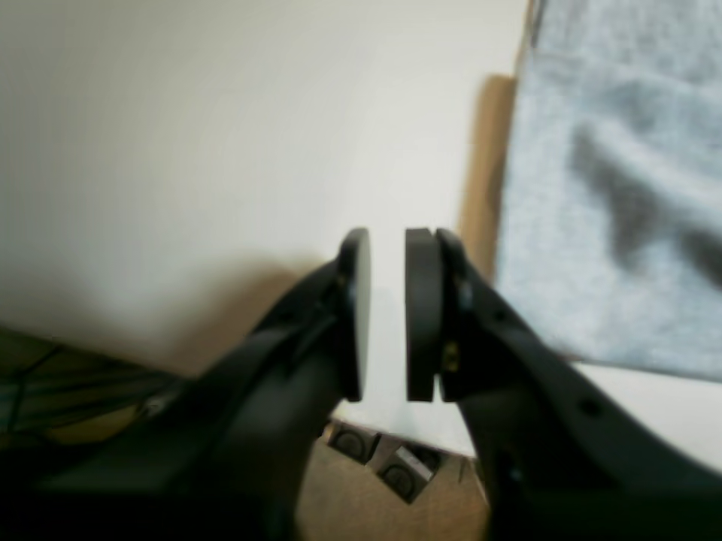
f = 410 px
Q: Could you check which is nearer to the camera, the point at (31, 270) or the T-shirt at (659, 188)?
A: T-shirt at (659, 188)
